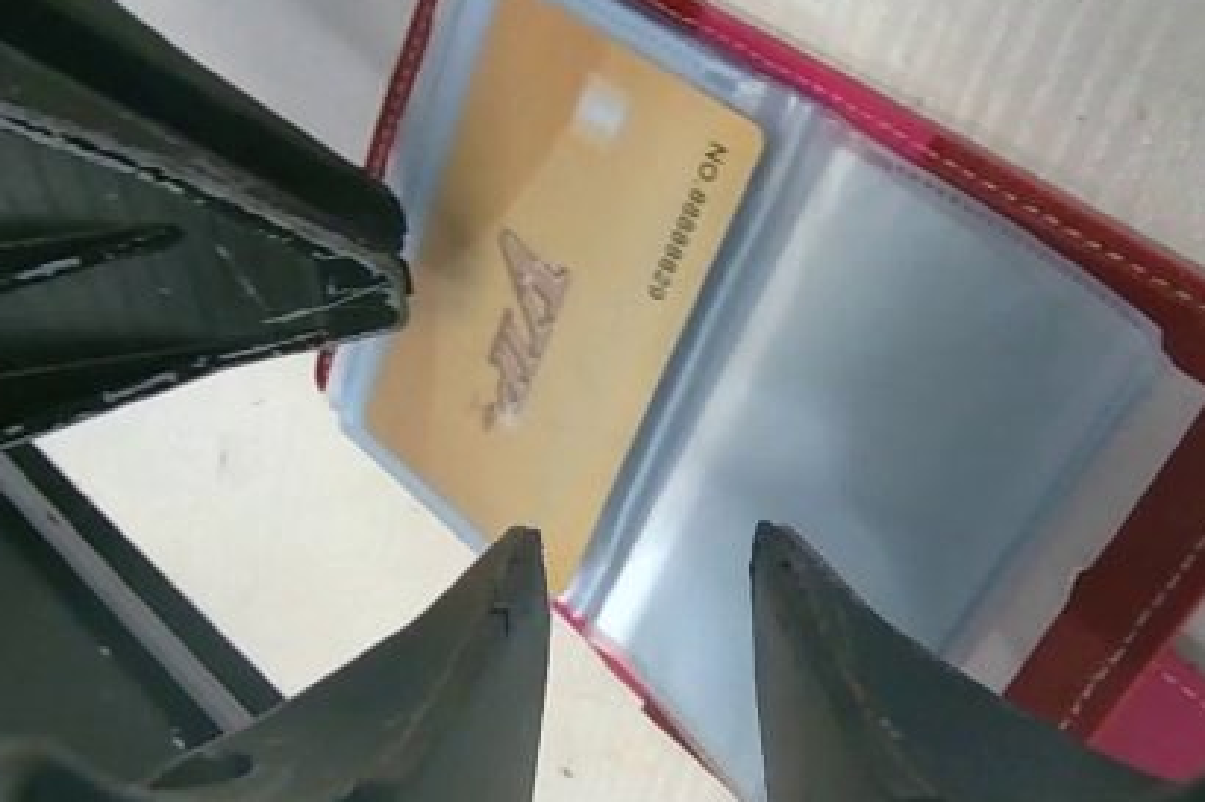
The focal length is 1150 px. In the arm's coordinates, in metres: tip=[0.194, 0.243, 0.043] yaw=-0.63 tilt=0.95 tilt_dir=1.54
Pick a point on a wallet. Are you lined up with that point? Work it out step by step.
Wallet: pixel (727, 292)
Going straight down, the gripper lands at: (761, 516)
Error right in the picture ≈ -0.006 m
Error up in the picture ≈ 0.032 m
Picture right, in the arm's axes = (cos(yaw), sin(yaw)) = (cos(-0.63), sin(-0.63)) = (0.808, -0.589)
Picture up, in the arm's axes = (-sin(yaw), cos(yaw)) = (0.589, 0.808)
Move = error right × picture right + error up × picture up = -0.006 × (0.808, -0.589) + 0.032 × (0.589, 0.808) = (0.014, 0.029) m
Target = tip + move = (0.194, 0.243) + (0.014, 0.029) = (0.208, 0.272) m
Length of the move = √(0.014² + 0.029²) = 0.032 m
Lined up (within 0.02 m)? 0.032 ≥ 0.02, so no
